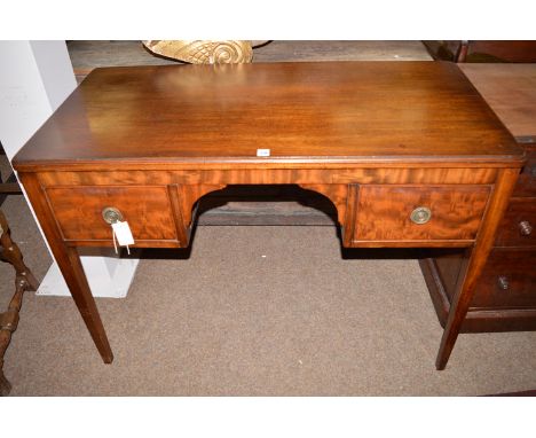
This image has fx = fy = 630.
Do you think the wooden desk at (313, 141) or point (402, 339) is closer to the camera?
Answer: The wooden desk at (313, 141)
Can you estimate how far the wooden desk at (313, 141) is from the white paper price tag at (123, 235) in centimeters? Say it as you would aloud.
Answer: Fifty centimetres
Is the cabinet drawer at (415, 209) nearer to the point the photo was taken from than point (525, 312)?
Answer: Yes
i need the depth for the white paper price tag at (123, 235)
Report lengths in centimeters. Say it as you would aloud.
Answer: One hundred fifty centimetres
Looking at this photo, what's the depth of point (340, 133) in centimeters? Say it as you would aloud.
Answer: One hundred forty-three centimetres
